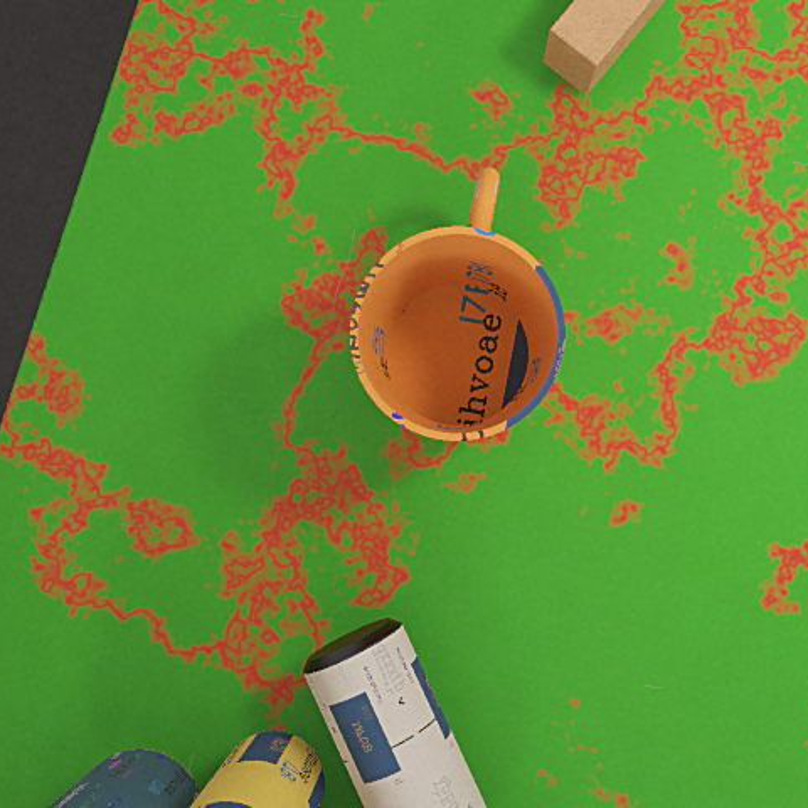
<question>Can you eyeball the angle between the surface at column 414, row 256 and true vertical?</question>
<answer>About 3°.</answer>
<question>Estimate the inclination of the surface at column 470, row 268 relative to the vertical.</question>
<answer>About 5°.</answer>
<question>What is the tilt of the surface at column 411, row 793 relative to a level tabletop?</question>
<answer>About 3°.</answer>
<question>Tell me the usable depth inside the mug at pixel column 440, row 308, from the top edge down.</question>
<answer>About 3.3 inches.</answer>
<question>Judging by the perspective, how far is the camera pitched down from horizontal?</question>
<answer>About 85°.</answer>
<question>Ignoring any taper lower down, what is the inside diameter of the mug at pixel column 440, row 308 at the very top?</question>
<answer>About 3.4 inches.</answer>
